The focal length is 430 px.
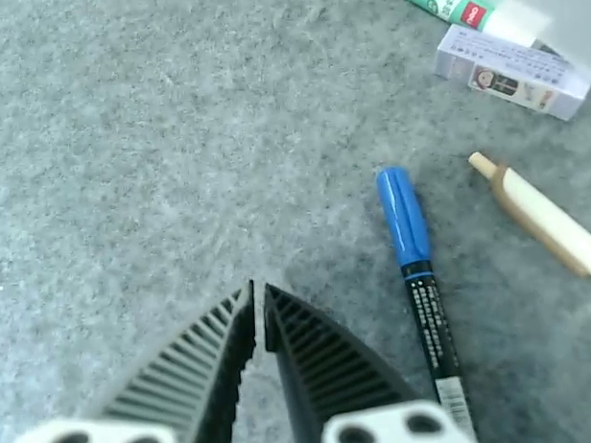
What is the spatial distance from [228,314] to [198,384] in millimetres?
29

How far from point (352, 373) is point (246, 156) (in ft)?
0.450

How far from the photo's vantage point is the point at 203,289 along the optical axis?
189 mm

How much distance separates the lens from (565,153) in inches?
6.96

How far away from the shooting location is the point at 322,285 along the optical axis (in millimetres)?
179

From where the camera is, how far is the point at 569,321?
0.153 metres

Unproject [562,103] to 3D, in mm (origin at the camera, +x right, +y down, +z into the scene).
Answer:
(108, -48, 176)

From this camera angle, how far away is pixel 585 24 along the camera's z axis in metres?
0.166

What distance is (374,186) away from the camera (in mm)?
190

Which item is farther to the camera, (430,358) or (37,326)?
(37,326)

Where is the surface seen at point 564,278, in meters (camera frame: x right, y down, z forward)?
(0.099, 0.021, 0.159)

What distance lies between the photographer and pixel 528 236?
167 mm

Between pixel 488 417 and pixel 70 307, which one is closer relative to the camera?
pixel 488 417

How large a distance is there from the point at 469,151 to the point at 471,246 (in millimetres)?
43

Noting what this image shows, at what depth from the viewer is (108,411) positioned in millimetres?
82

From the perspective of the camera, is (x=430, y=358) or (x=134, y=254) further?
(x=134, y=254)

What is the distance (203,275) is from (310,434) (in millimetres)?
120
